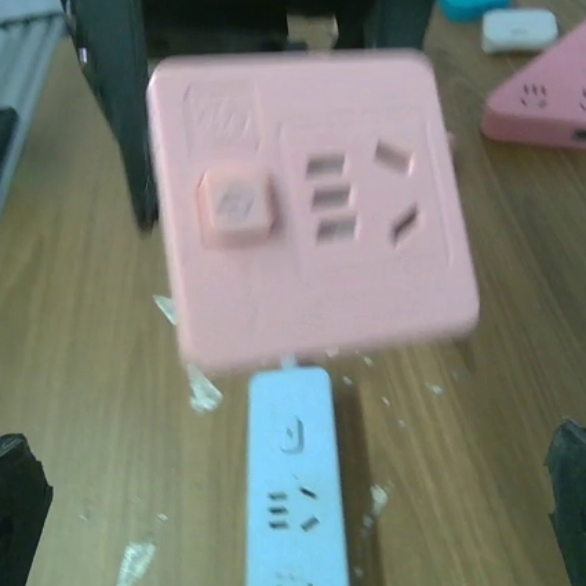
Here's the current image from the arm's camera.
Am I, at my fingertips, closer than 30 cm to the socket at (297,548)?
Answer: Yes.
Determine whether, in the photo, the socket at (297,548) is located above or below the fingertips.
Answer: Below.
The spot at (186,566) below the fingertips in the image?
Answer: Yes.
